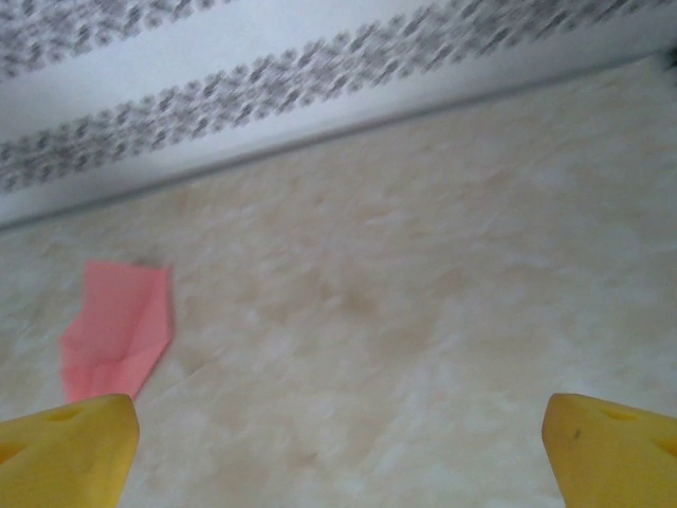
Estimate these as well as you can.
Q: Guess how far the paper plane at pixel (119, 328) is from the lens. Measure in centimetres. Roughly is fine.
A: ~43 cm
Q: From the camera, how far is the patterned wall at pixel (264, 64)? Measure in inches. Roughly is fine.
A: ~18 in
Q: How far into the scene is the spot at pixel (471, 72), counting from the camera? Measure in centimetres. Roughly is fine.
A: ~47 cm
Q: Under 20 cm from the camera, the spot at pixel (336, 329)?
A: no
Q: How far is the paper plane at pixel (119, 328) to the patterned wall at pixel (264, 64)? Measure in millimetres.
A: ~323 mm
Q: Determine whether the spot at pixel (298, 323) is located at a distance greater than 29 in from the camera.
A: no
